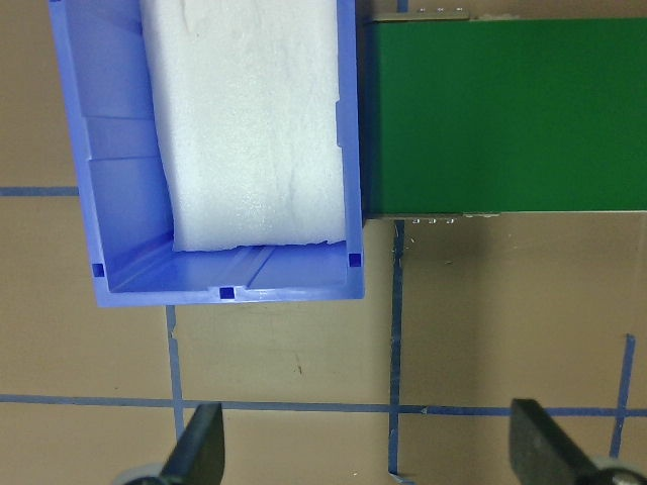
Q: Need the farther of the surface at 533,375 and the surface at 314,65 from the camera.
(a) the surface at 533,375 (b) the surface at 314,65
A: (a)
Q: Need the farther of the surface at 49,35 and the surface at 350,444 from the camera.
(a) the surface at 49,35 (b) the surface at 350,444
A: (b)
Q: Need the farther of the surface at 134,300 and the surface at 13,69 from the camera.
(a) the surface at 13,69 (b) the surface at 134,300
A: (a)
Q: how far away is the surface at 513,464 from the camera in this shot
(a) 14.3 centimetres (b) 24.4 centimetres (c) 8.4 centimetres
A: (a)
